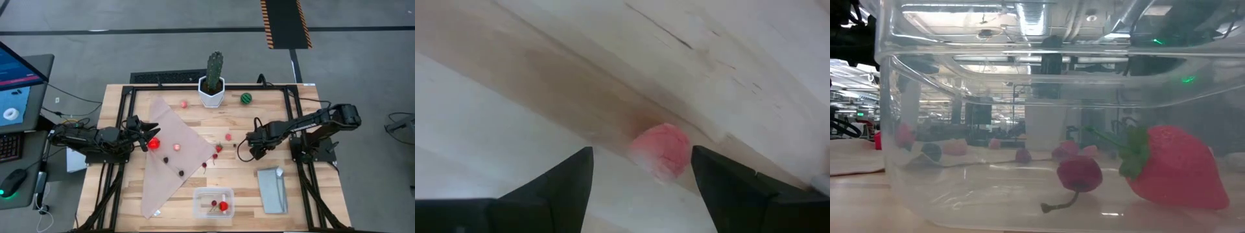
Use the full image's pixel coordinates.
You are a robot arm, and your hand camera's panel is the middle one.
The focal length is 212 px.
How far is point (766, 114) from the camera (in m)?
0.119
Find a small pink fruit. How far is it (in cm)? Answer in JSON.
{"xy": [662, 150], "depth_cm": 10.0}
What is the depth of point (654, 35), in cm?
9.6
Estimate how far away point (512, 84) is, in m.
0.096
